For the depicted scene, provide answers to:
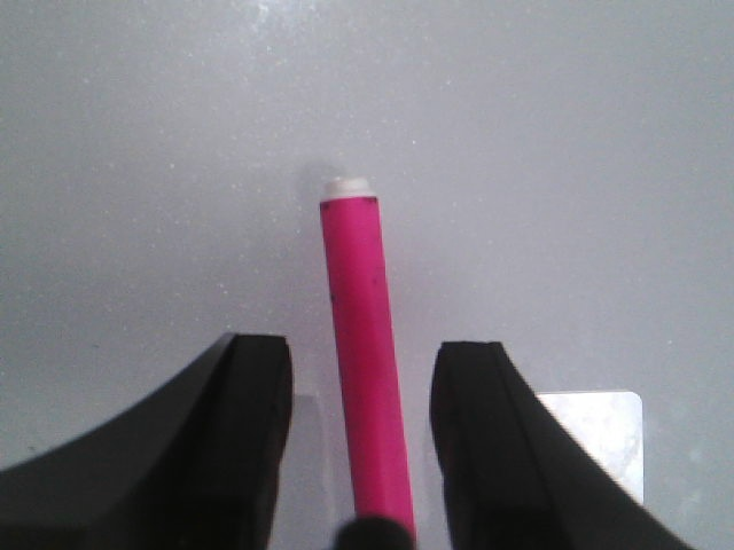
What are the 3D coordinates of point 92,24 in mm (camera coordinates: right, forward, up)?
(-77, 158, 63)

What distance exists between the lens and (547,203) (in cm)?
16.4

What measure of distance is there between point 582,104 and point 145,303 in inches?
5.39

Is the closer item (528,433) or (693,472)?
(528,433)

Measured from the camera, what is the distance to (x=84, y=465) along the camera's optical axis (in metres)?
0.068

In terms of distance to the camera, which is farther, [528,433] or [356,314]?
[356,314]

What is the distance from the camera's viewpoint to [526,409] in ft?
0.301

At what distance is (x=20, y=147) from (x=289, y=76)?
0.251 feet

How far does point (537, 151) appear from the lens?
6.45 inches

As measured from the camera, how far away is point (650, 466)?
164mm

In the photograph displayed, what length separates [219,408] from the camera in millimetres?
90

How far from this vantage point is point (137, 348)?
157 mm

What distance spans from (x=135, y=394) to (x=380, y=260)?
0.255 ft

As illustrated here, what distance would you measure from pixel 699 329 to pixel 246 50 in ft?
0.503

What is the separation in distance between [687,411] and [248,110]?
0.504ft

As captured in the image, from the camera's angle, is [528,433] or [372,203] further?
[372,203]

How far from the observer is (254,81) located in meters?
0.160

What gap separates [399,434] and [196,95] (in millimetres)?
109

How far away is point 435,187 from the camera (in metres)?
0.162

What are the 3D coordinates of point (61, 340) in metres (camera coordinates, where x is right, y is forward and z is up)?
(-0.084, 0.156, -0.025)

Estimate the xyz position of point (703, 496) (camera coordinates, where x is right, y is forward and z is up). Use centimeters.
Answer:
(9.8, 16.5, -7.2)
